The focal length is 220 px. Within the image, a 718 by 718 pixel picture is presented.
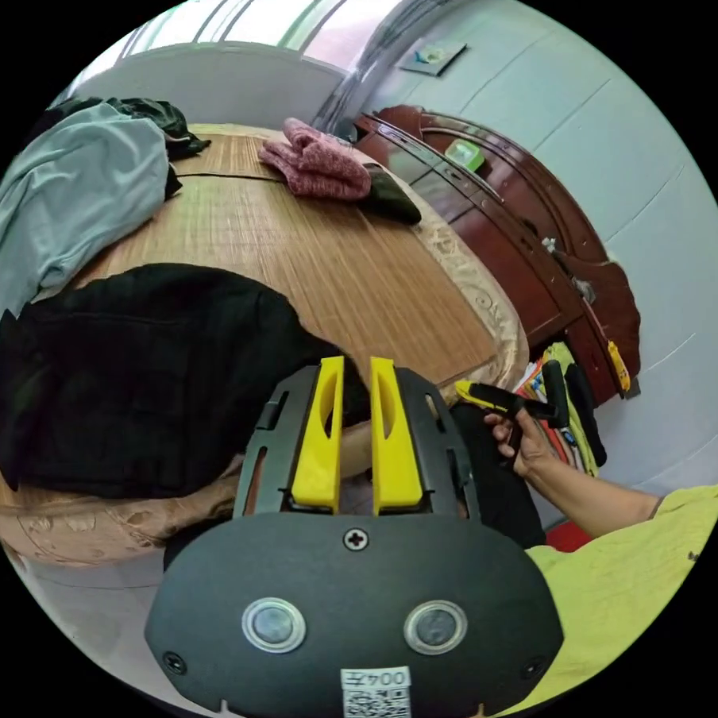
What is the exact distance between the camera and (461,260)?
0.848 meters

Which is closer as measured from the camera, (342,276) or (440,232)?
(342,276)

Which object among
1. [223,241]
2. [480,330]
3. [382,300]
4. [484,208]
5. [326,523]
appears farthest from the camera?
[484,208]

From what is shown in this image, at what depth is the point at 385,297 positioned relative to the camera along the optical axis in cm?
51.9

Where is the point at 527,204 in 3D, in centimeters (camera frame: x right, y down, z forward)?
(88.7, -81.6, 80.6)

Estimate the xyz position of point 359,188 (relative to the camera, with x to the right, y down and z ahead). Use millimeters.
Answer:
(4, -606, 665)

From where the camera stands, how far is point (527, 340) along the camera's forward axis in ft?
2.574

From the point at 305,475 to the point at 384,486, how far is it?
1.02 inches

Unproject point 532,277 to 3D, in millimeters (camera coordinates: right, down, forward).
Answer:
(800, -380, 812)

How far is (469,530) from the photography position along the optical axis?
0.045 meters

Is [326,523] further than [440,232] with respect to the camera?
No

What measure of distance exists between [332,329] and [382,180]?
886mm

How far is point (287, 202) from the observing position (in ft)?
1.769

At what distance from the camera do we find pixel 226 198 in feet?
1.410

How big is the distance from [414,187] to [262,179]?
0.930 m

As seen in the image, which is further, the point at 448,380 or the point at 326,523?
the point at 448,380

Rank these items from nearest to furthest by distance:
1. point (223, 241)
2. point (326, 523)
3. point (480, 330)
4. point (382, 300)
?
point (326, 523)
point (223, 241)
point (382, 300)
point (480, 330)

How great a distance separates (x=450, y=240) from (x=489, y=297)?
1.113 feet

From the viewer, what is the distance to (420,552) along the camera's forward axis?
41 mm

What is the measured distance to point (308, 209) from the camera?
57.3 cm

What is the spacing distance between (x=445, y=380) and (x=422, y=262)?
49.5 cm

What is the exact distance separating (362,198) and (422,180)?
0.668 metres

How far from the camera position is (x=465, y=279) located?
2.656ft
